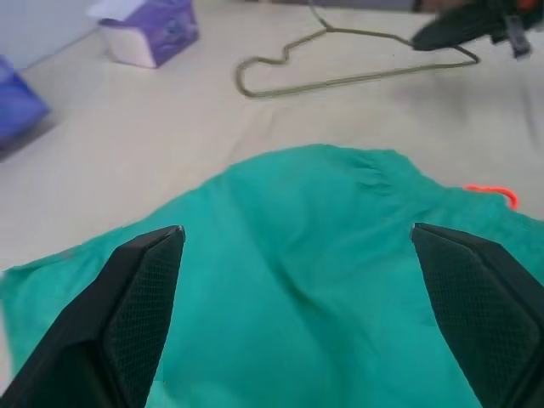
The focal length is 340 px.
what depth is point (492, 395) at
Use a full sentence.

Point (492, 395) sits 0.066 m from the camera.

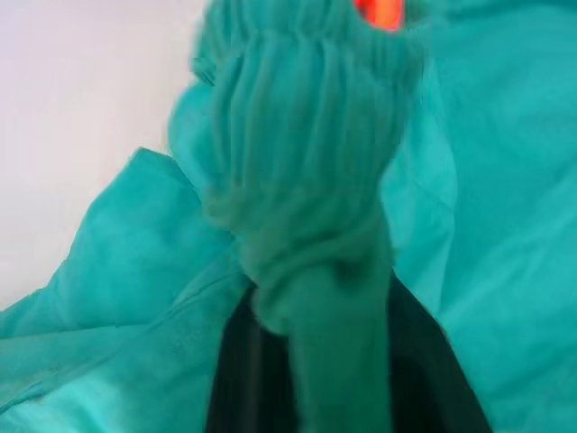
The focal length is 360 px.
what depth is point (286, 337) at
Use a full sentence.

Point (286, 337) sits 0.062 m from the camera.

